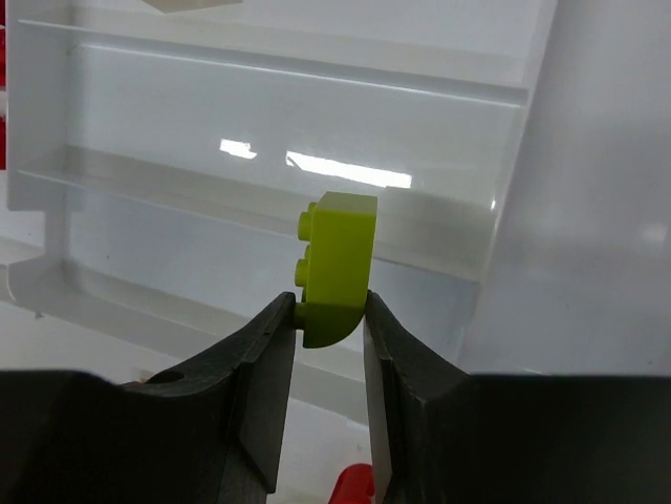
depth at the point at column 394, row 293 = 9 in
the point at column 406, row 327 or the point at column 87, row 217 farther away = the point at column 87, row 217
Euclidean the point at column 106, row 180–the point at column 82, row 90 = 2 in
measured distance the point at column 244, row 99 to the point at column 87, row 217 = 5 in
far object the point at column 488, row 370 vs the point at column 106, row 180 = the point at column 106, row 180
